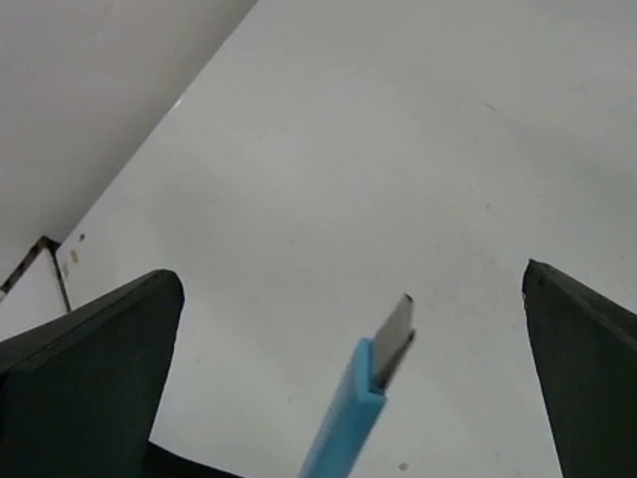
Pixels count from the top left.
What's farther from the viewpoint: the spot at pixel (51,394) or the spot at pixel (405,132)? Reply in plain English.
It's the spot at pixel (405,132).

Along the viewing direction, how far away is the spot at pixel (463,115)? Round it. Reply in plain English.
I'd estimate 44 centimetres.

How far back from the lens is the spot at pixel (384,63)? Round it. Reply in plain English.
The depth is 52 centimetres.

